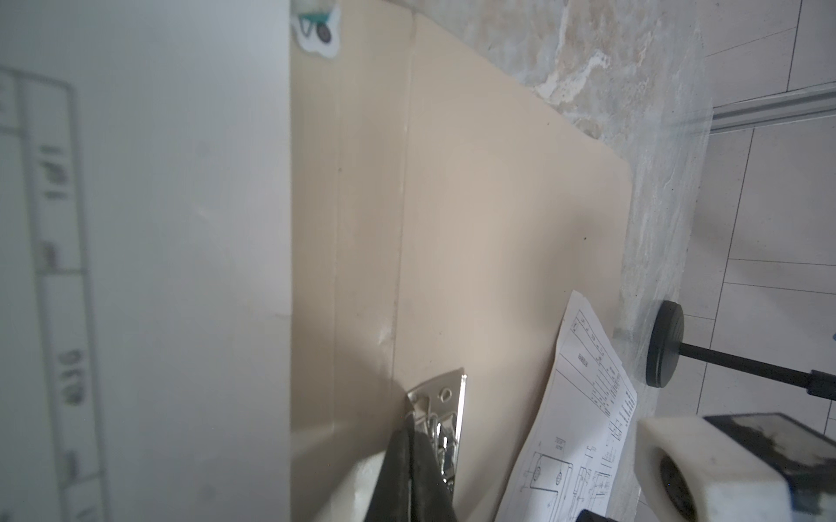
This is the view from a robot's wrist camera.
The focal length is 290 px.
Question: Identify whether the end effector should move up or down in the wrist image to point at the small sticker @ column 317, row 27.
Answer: Shift up.

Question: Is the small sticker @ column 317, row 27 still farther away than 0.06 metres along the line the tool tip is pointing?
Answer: Nope.

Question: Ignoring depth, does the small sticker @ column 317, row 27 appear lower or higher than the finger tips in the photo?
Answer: In the photo, the small sticker @ column 317, row 27 appears higher than the finger tips.

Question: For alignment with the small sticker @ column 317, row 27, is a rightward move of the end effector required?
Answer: Nope.

